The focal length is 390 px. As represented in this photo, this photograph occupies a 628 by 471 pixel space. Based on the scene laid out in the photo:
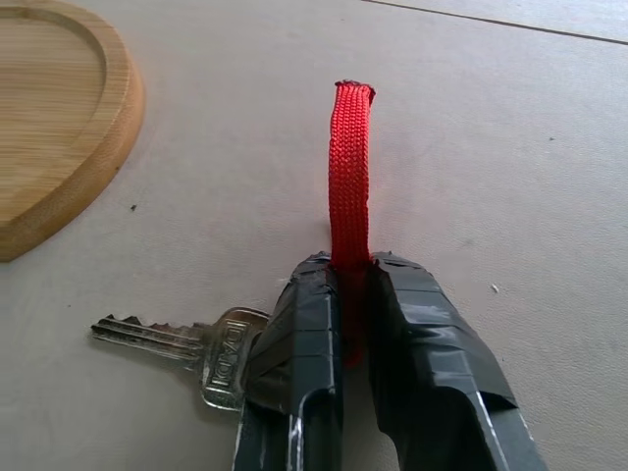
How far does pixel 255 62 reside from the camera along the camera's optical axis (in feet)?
0.550

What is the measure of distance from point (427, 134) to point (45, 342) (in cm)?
13.5

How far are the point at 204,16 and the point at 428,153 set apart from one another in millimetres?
134

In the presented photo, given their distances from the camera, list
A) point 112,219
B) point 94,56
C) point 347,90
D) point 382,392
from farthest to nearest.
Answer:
1. point 94,56
2. point 112,219
3. point 347,90
4. point 382,392

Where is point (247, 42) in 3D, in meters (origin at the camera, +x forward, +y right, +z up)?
(0.176, -0.028, 0.088)

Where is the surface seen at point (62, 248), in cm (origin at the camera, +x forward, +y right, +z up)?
(11.9, -7.7, -0.4)

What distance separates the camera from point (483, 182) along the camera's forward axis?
0.126 m

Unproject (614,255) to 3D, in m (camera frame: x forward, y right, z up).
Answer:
(0.110, 0.088, -0.006)

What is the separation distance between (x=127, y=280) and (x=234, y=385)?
47 millimetres

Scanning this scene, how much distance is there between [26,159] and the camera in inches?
5.02

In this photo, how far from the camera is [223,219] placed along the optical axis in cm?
12.3

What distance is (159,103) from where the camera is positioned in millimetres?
155

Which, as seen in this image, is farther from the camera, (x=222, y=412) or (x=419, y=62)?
(x=419, y=62)

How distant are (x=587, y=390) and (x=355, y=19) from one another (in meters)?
0.172

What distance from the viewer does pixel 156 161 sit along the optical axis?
138 millimetres

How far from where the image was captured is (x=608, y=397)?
89mm

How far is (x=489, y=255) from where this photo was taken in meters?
0.111

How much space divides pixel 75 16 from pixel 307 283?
0.175 metres

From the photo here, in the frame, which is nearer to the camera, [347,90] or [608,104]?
[347,90]

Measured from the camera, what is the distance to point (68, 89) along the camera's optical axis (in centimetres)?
14.9

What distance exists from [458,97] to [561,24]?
7.8cm

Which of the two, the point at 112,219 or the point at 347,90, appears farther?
the point at 112,219

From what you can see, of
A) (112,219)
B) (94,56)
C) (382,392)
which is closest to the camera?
(382,392)
